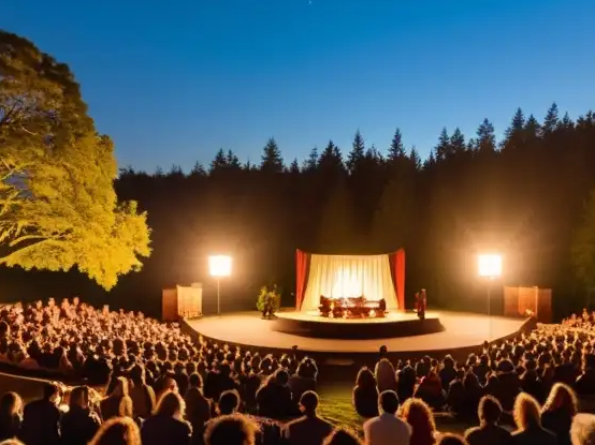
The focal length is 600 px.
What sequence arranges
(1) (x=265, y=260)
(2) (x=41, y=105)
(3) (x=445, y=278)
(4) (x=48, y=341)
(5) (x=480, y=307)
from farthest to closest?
1. (1) (x=265, y=260)
2. (3) (x=445, y=278)
3. (5) (x=480, y=307)
4. (2) (x=41, y=105)
5. (4) (x=48, y=341)

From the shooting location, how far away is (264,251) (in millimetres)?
36158

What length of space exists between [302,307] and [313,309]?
0.41 m

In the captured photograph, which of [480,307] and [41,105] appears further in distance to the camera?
[480,307]

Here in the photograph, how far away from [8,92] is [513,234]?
24.9 metres

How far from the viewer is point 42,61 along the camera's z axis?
1614cm

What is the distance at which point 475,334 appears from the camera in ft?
49.9

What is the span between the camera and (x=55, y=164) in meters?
15.7

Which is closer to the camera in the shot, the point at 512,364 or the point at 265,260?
the point at 512,364

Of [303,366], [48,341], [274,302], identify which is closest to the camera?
[303,366]

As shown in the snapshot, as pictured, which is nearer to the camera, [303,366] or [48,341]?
[303,366]

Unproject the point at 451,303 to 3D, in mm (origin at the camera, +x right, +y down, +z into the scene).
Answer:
(7513, 3922, 28998)

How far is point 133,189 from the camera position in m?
44.7

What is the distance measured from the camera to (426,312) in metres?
20.4

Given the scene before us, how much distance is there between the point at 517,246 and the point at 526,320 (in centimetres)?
1438

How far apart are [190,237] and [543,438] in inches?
1377

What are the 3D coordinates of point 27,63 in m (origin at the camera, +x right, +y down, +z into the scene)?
(-6.78, -4.04, 15.55)

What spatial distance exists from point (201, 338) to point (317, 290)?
5.94 metres

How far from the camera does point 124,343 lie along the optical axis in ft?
33.3

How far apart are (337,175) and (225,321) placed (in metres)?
21.8

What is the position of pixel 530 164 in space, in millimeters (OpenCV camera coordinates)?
(14267, -3561, 35789)

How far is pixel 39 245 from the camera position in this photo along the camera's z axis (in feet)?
55.2

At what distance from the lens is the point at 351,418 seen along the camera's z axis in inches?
305
